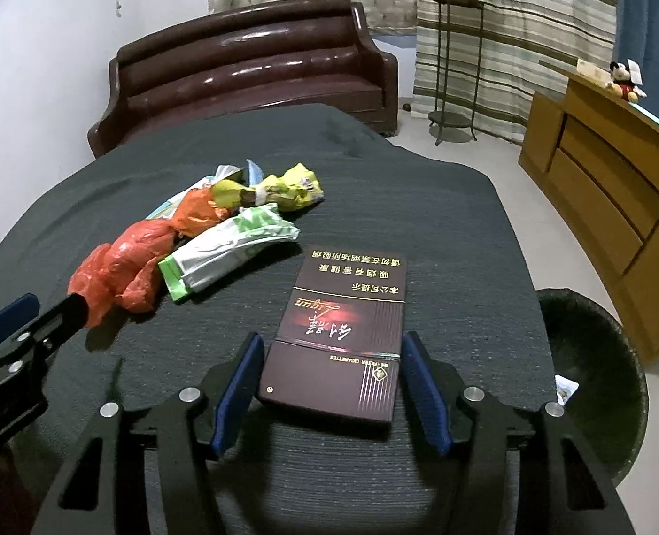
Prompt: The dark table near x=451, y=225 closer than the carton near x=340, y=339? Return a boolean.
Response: False

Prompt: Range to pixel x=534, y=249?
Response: Pixel x=534, y=249 appears at a camera distance of 923 mm.

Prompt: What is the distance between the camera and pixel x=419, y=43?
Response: The range from the camera to pixel x=419, y=43 is 1496 mm.

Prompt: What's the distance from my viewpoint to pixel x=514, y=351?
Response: The z-distance from the camera to pixel x=514, y=351 is 120 mm.

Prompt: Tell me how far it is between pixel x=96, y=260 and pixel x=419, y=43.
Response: Straight-line distance, pixel x=96, y=260 to pixel x=419, y=43: 2200 mm.

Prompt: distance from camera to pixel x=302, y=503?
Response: The distance from the camera to pixel x=302, y=503 comes out to 85 mm.

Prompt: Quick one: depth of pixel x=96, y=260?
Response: From where the picture was taken, pixel x=96, y=260 is about 136 mm away.

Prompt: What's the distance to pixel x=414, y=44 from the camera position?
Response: The photo places pixel x=414, y=44 at a depth of 1542 mm.

